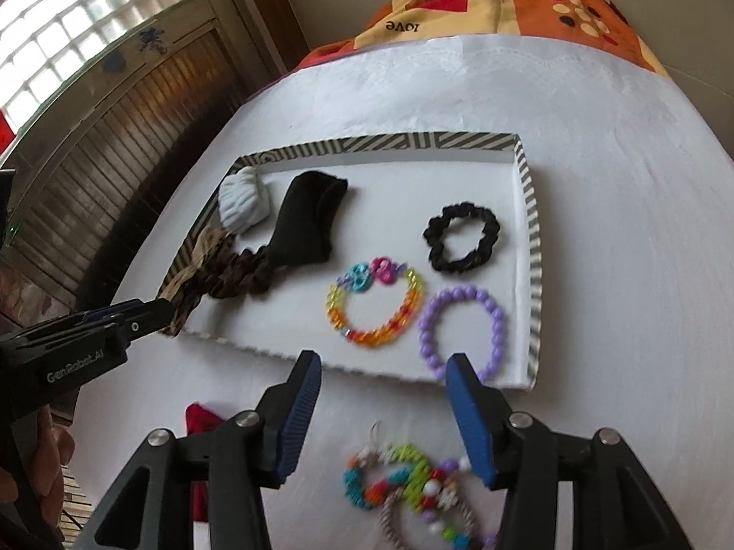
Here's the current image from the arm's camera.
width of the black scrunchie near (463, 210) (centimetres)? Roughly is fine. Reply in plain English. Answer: To grasp the black scrunchie near (463, 210), the gripper must open about 6 cm.
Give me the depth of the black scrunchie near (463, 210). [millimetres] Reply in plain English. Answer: The black scrunchie near (463, 210) is at a depth of 245 mm.
